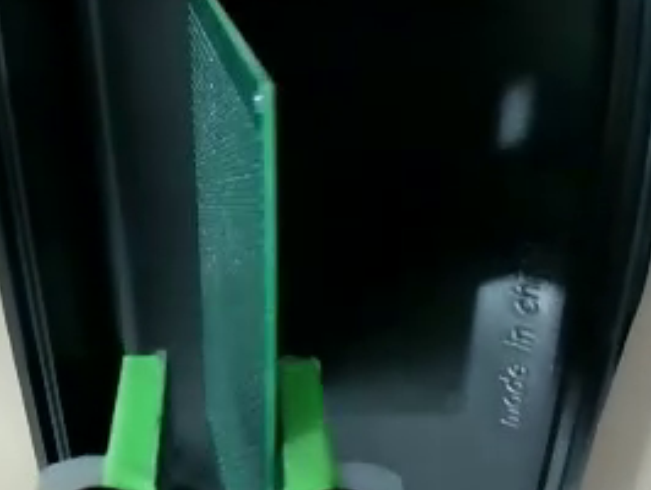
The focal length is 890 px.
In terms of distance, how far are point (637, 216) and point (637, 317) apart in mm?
44

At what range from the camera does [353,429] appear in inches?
8.11

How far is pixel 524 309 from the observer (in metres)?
0.171

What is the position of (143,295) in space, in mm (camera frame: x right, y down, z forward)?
(-46, 13, 220)

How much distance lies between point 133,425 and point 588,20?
3.84 inches

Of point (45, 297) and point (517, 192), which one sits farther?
point (45, 297)

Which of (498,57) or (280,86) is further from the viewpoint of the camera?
(280,86)

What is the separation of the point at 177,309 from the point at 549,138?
0.106m

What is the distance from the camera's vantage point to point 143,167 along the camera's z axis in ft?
0.661

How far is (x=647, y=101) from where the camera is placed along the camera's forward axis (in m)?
0.117

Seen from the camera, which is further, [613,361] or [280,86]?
[280,86]

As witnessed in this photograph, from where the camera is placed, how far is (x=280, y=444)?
12.6cm

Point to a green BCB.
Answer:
(238, 246)

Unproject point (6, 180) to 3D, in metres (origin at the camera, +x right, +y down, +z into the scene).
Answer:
(-0.070, -0.014, 0.184)

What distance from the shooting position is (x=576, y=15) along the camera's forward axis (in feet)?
0.460

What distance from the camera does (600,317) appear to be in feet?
0.442

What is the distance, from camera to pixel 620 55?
118 mm
